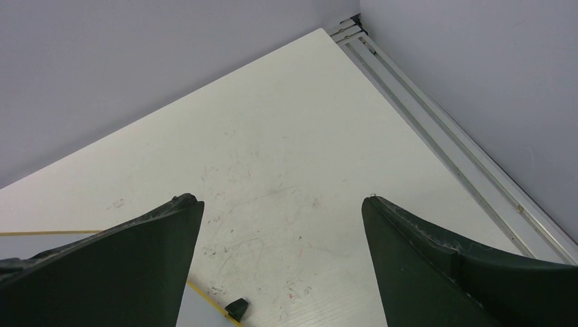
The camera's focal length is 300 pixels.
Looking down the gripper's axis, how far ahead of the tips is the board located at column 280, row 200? 0.162 m
